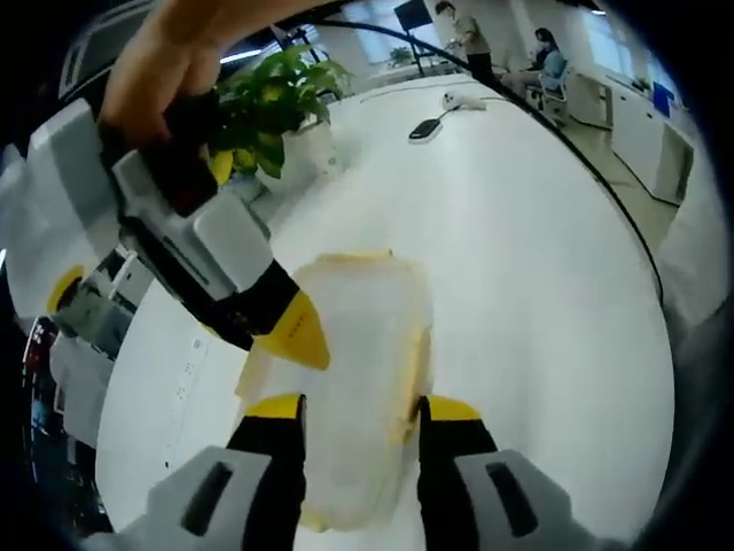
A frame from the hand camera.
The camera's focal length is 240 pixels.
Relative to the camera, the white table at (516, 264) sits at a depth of 0.200 m.
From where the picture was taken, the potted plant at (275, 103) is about 0.311 m away.
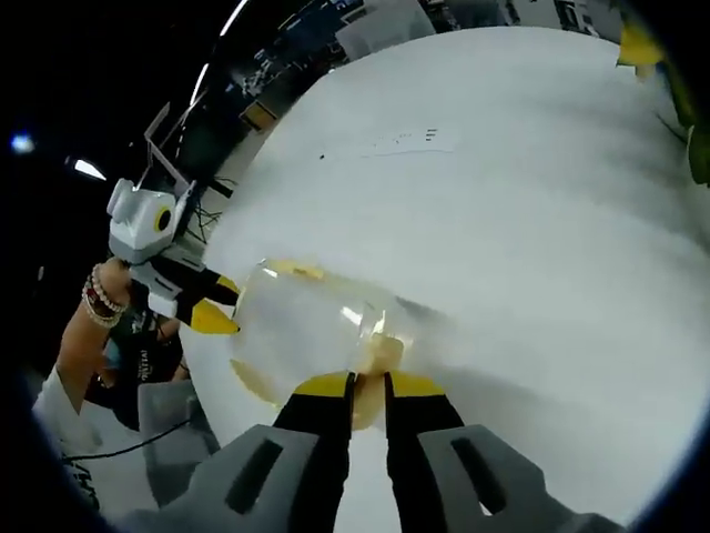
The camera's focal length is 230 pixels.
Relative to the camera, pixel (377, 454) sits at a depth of 0.159 m.
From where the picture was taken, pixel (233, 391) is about 0.307 m away.
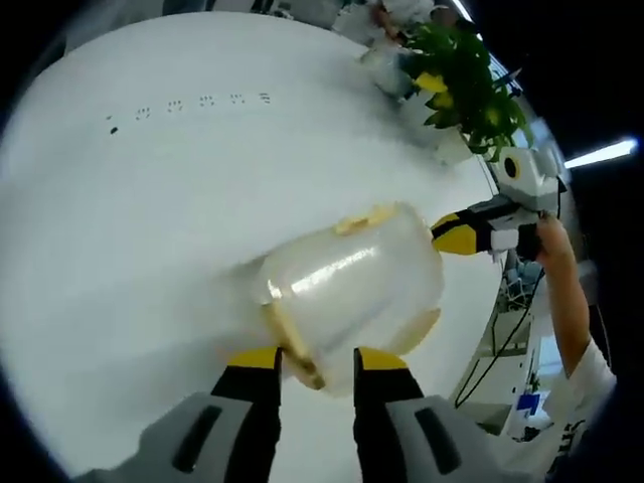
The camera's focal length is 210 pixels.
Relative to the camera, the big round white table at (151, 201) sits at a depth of 0.146 m.
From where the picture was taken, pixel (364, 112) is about 0.350 m away.
